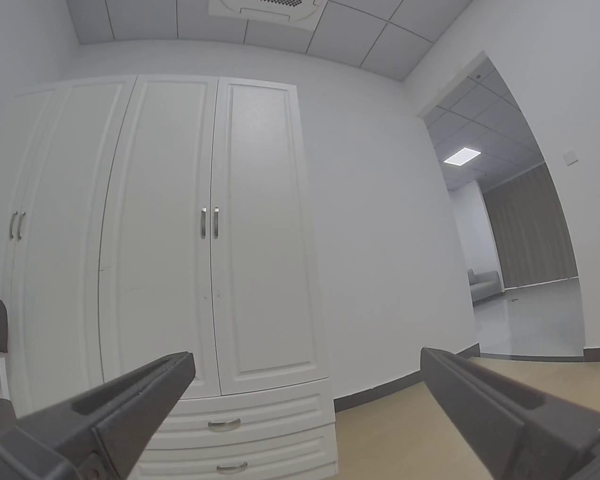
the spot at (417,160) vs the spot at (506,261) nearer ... the spot at (417,160)
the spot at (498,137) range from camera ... 11.4 ft
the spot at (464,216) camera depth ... 17.5 ft
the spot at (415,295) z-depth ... 5.6 ft
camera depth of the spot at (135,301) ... 2.3 ft
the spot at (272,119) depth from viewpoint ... 3.4 ft
